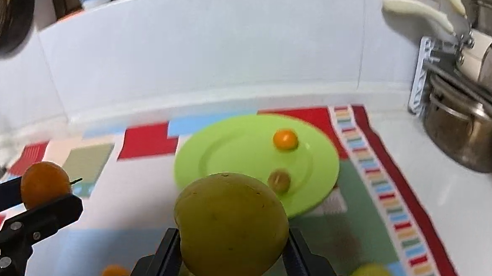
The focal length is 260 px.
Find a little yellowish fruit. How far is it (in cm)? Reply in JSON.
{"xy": [232, 222], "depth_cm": 8.9}
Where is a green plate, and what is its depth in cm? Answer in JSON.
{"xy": [239, 143], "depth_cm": 39.3}
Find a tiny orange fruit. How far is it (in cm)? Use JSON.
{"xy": [44, 183], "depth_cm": 12.2}
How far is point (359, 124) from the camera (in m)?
0.404
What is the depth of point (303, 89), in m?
0.433
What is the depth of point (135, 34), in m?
0.369
